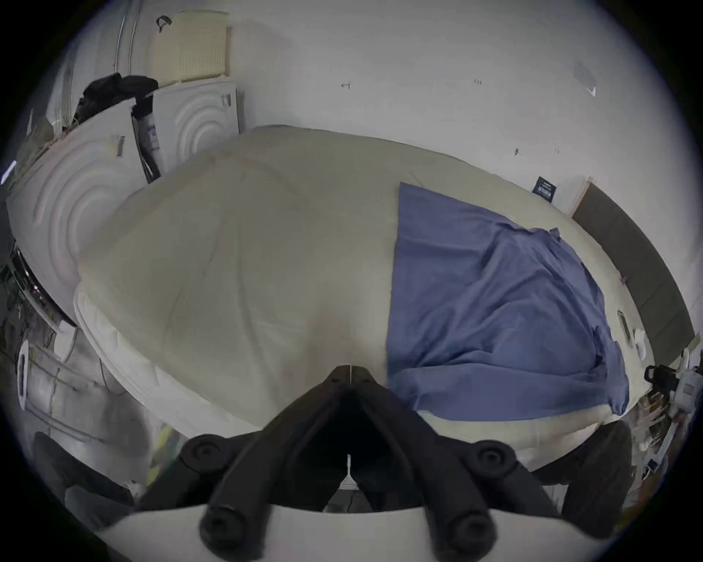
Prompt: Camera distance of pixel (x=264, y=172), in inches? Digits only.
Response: 16.8

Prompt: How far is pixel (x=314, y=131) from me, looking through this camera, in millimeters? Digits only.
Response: 847

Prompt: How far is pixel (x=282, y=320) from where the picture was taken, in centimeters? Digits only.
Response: 19.9

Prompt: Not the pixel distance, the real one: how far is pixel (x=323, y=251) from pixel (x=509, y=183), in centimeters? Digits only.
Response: 115.7

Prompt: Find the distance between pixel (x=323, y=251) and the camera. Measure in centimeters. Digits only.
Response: 27.0

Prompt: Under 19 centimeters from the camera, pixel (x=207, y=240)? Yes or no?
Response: No

